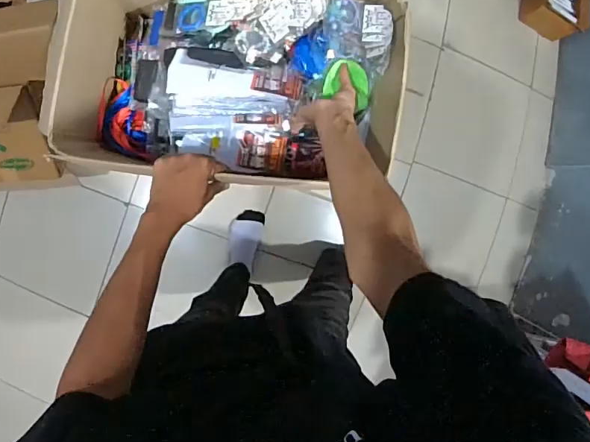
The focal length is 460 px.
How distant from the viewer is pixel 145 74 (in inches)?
29.15

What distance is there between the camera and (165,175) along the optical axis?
55.0 centimetres

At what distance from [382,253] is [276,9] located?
0.430 metres

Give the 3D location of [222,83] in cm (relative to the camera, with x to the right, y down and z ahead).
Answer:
(-11.1, -21.7, 69.8)

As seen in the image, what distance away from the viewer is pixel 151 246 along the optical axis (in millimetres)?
487

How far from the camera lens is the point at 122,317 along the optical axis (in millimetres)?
420

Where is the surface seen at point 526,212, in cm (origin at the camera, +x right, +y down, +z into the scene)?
(85.5, 0.4, 153.5)

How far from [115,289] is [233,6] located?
46.6cm

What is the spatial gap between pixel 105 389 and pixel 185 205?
240 mm

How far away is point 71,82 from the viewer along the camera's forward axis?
56.9cm

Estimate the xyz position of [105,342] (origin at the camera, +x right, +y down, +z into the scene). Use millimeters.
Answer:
(-171, 120, 397)

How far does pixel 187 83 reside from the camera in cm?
69.7

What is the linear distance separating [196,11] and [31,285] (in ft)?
3.649

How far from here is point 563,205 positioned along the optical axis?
1.399m

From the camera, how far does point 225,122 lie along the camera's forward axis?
0.732 metres

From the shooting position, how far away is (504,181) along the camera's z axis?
4.894 feet
